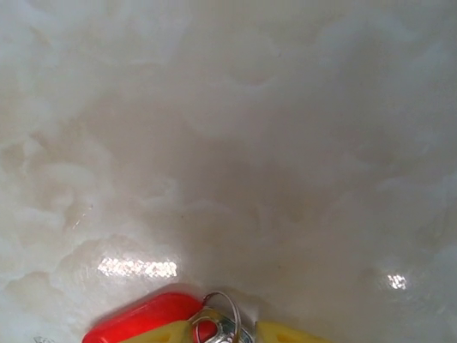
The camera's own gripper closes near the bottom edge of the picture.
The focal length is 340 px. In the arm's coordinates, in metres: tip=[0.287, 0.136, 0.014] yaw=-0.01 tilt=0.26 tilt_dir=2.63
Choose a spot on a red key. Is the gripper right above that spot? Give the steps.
Red key: at (141, 321)
Where the gripper would land: (228, 325)
Gap right in the image ≈ -0.027 m
Gap up in the image ≈ -0.001 m
Image right, in the arm's axes = (cos(yaw), sin(yaw)) = (cos(-0.01), sin(-0.01)) = (1.000, -0.010)
Image up, in the arm's axes = (-sin(yaw), cos(yaw)) = (0.010, 1.000)
Move = gap right × image right + gap up × image up = -0.027 × (1.000, -0.010) + (-0.001) × (0.010, 1.000) = (-0.027, -0.001) m
Target = tip + move = (0.287, 0.136) + (-0.027, -0.001) = (0.260, 0.135) m
Distance to move = √((-0.027)² + (-0.001)²) = 0.027 m
Lined up (within 0.02 m)? 0.027 ≥ 0.02, so no
